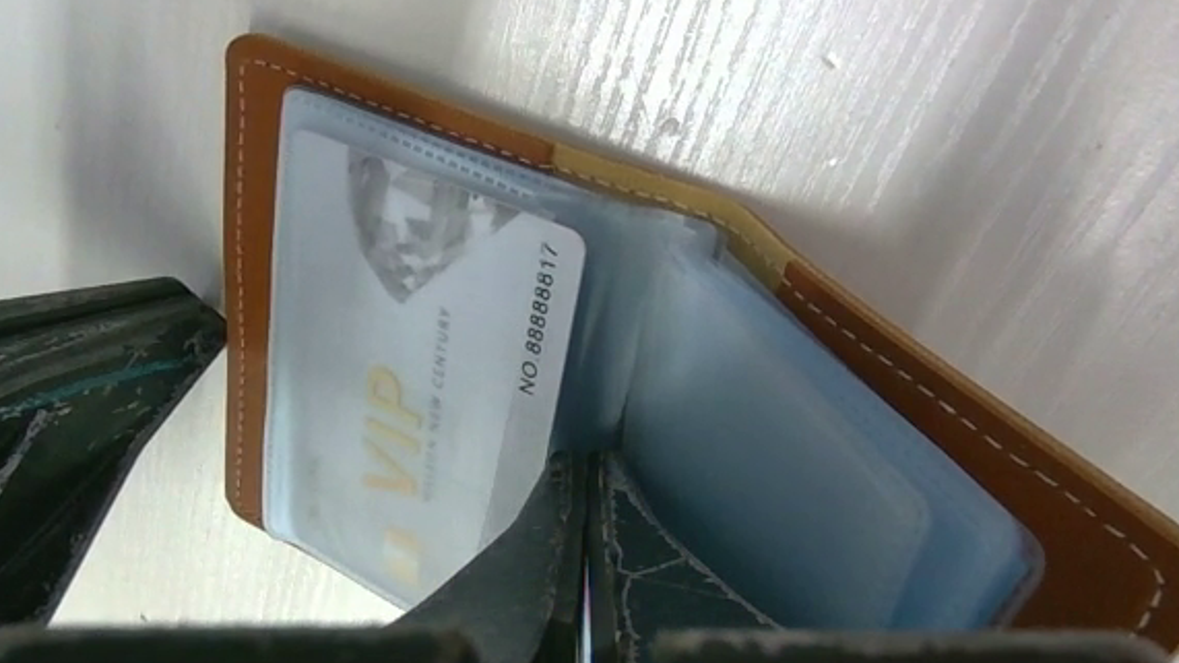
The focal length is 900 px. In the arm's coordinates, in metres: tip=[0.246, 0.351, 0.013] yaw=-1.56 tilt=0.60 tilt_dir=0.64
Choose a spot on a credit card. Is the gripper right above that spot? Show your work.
Credit card: pixel (426, 306)
Going straight down, the gripper lands at: (598, 450)
Error right in the picture ≈ -0.025 m
Error up in the picture ≈ 0.027 m
Picture right, in the arm's axes = (cos(yaw), sin(yaw)) = (cos(-1.56), sin(-1.56)) = (0.011, -1.000)
Picture up, in the arm's axes = (-sin(yaw), cos(yaw)) = (1.000, 0.011)
Move = error right × picture right + error up × picture up = -0.025 × (0.011, -1.000) + 0.027 × (1.000, 0.011) = (0.027, 0.025) m
Goal = tip + move = (0.246, 0.351) + (0.027, 0.025) = (0.273, 0.376) m
Length of the move = √(0.027² + 0.025²) = 0.037 m
Lined up (within 0.02 m)? 0.037 ≥ 0.02, so no
